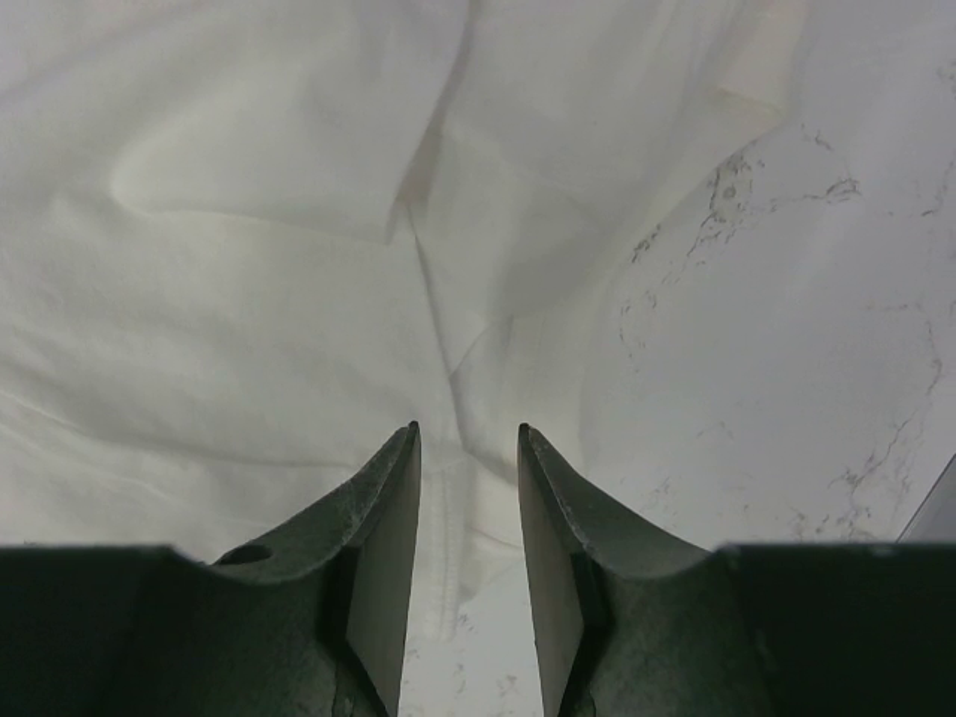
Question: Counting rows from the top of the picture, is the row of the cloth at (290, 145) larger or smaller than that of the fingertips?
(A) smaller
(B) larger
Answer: (A) smaller

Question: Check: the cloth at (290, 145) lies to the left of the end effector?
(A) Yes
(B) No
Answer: (A) Yes

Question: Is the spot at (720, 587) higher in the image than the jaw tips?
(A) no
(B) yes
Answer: (A) no

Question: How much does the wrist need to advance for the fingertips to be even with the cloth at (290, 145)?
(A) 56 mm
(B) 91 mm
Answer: (A) 56 mm

